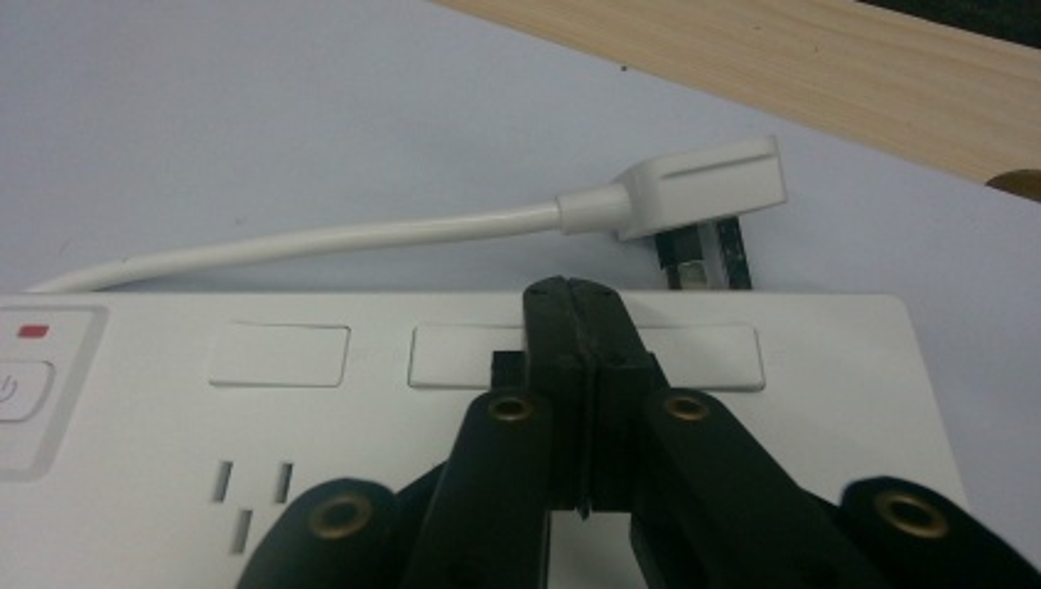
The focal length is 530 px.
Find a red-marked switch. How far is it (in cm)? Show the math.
Pixel: (28, 369)
Opposite edges: (27, 361), (27, 418)
Apparent span = 418 - 361 = 57 px
Real span ≈ 1.3 cm
Distance from the camera = focal length · real span / apparent span = 530 · 1.3 / 57 = 12.1 cm
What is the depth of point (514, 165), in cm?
16.7
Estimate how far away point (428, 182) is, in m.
0.166
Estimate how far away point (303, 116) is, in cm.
18.1
